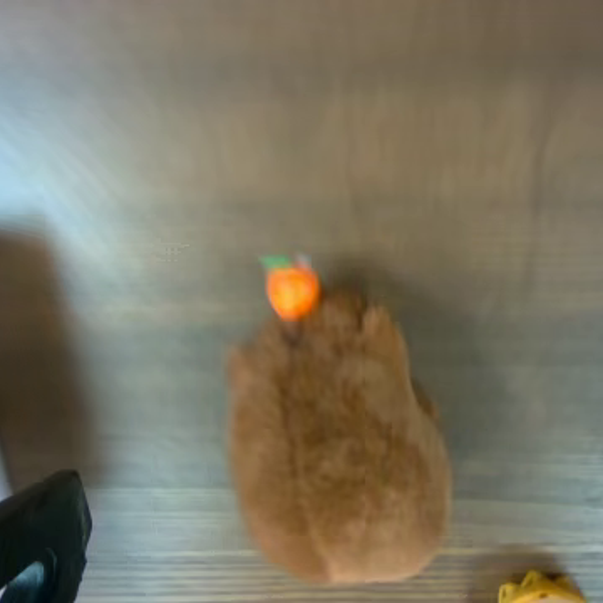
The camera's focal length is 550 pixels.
Could you tell me how far to the left or right the plush at pixel column 337, row 453 is from the fingers? Taken left-right from the claw, the plush at pixel column 337, row 453 is located 0.8 cm left.
Please estimate how far the plush at pixel column 337, row 453 lies ahead of the gripper tips along its pointing axis. Depth-wise, along the approach, the plush at pixel column 337, row 453 lies in front of the fingers by 7.2 cm.
